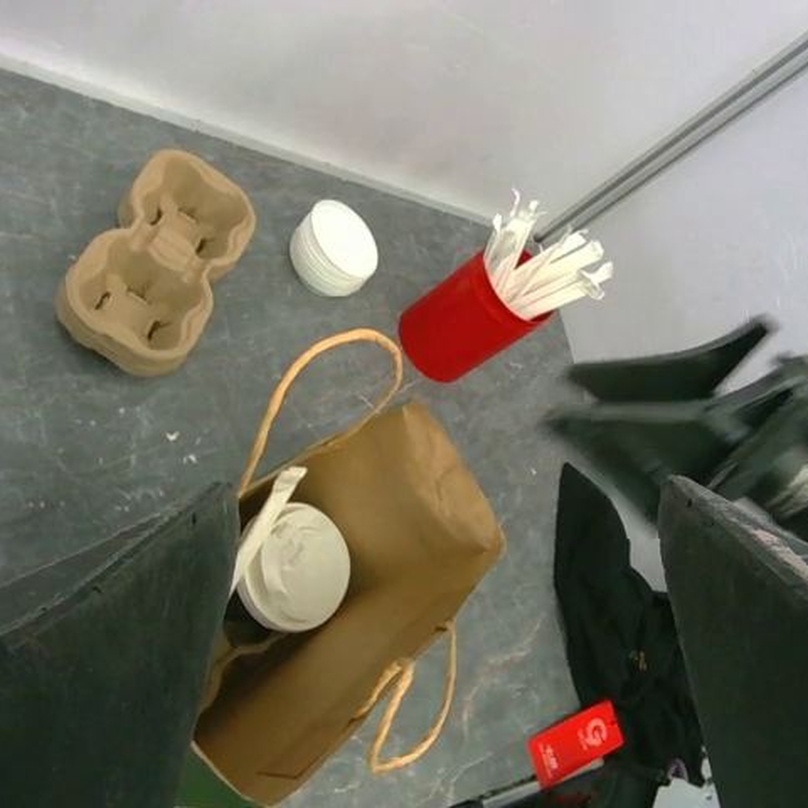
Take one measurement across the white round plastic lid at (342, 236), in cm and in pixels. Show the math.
True size: about 9.1 cm
Opposite edges: (313, 207), (374, 268)
Apparent size = sqrt((374 - 313)^2 + (268 - 207)^2) = 86 px
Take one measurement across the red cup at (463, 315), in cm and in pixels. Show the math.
True size: about 10.0 cm
Opposite edges: (439, 284), (494, 355)
Apparent size = sqrt((494 - 439)^2 + (355 - 284)^2) = 90 px
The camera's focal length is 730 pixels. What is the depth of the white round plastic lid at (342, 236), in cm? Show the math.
Depth = focal length * true size / apparent size = 730 * 9.1 / 86 = 77.2 cm
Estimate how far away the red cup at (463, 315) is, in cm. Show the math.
Depth = focal length * true size / apparent size = 730 * 10.0 / 90 = 81.1 cm
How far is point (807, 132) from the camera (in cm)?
87.9
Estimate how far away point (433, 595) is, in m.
0.459
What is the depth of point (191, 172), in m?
0.662
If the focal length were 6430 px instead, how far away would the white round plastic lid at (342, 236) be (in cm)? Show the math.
Depth = focal length * true size / apparent size = 6430 * 9.1 / 86 = 680.4 cm
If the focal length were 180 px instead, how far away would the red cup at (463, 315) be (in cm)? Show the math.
Depth = focal length * true size / apparent size = 180 * 10.0 / 90 = 20.0 cm
